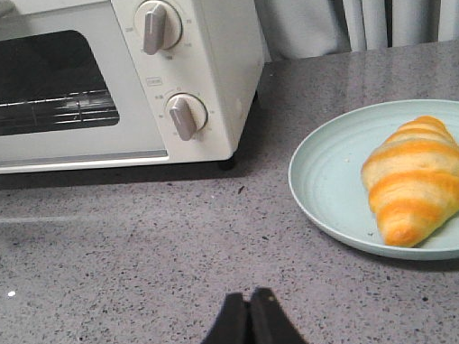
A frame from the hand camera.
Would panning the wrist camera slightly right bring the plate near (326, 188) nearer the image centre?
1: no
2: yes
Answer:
2
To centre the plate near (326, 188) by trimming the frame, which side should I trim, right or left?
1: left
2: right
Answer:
1
